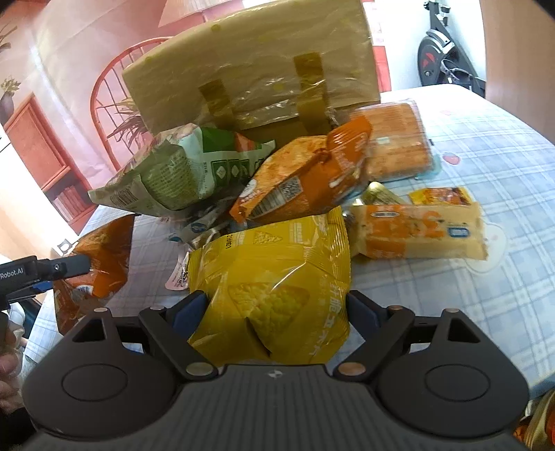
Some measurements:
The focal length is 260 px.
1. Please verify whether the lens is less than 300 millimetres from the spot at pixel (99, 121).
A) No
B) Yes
A
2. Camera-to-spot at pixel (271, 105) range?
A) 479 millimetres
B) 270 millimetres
B
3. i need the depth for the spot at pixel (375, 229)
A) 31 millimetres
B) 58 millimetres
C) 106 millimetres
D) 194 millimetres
D
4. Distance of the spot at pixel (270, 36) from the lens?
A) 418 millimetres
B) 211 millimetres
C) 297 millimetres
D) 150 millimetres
B
